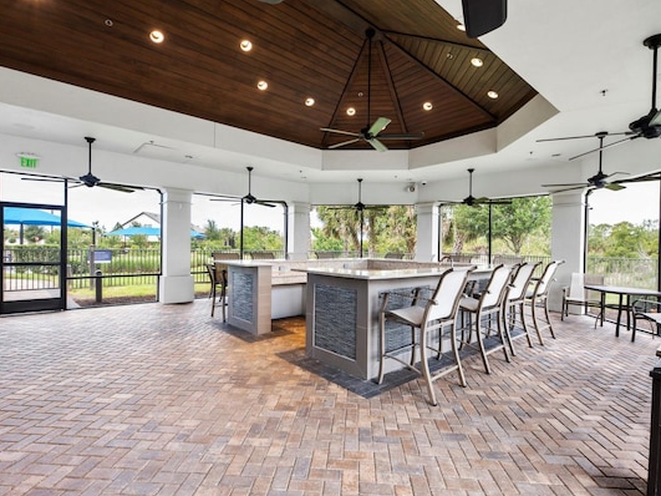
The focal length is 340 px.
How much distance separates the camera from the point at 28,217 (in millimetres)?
6236

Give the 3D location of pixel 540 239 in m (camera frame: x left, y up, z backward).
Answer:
(-7.95, 0.31, -12.98)

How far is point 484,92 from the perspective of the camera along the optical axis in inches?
229

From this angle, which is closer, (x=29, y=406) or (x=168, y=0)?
(x=29, y=406)

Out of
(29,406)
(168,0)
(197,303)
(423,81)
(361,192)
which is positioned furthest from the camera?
(361,192)

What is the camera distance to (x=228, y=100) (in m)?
6.05

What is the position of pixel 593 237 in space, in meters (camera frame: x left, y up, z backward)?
(-5.99, 0.24, -7.83)

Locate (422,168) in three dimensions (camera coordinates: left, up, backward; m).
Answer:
(-2.15, 1.85, -8.00)

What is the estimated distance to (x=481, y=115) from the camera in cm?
658

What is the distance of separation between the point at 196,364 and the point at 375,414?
6.85 ft

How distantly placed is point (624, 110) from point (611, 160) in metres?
2.55

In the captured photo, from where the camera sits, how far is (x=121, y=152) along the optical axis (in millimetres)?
6855

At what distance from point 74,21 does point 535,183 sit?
862 cm

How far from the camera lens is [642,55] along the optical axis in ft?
10.4

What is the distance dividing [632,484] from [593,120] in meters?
4.65

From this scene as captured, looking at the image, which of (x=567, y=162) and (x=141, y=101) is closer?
(x=141, y=101)

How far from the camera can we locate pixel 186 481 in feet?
6.20

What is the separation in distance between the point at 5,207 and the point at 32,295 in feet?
5.40

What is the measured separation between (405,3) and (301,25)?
156cm

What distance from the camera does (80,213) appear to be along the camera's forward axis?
6873 mm

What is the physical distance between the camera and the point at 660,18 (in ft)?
8.71

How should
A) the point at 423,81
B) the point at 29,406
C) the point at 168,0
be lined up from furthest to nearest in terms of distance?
the point at 423,81 → the point at 168,0 → the point at 29,406

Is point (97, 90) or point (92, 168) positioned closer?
point (97, 90)
